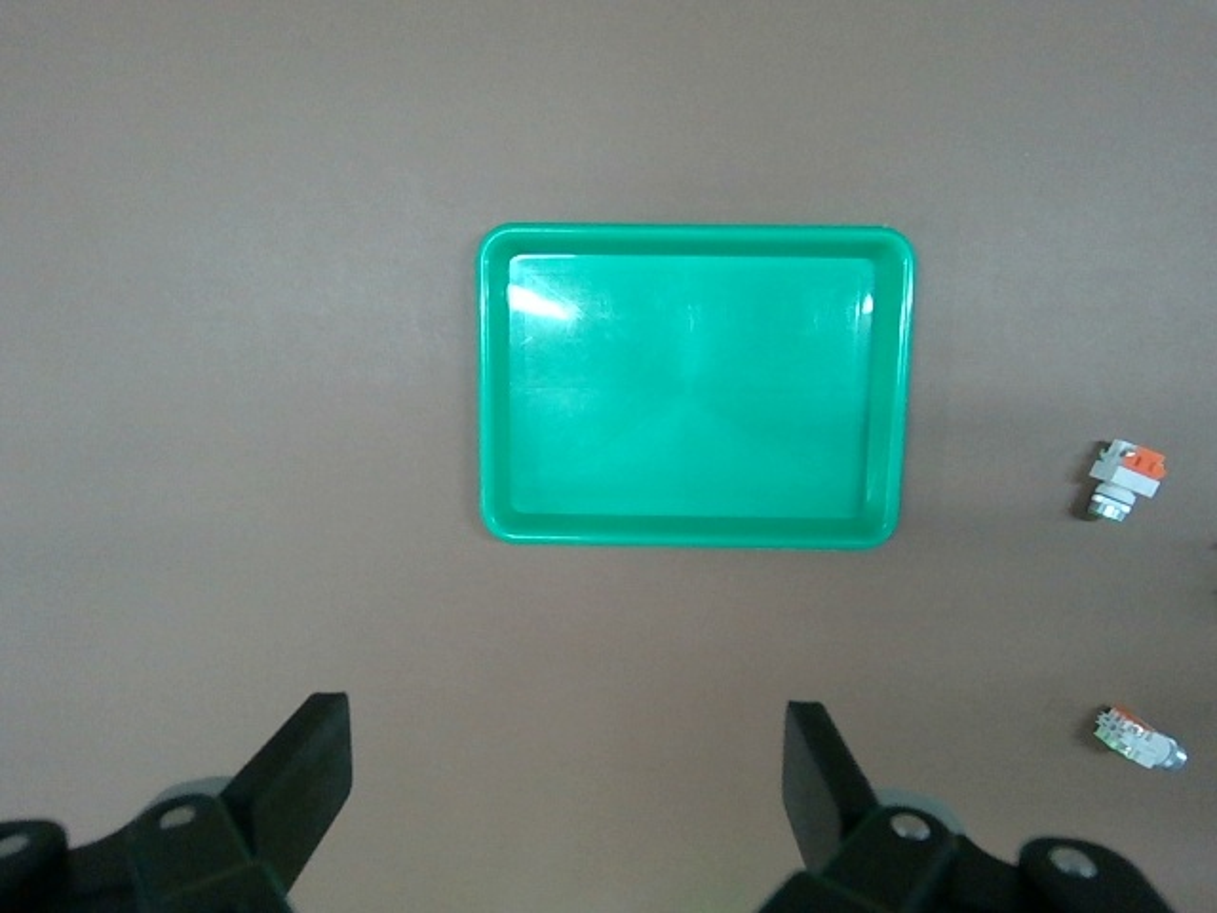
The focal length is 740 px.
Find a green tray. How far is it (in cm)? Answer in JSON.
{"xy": [695, 387], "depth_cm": 60.3}
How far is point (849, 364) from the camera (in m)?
0.597
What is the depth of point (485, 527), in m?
0.626
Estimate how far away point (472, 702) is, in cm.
65.1
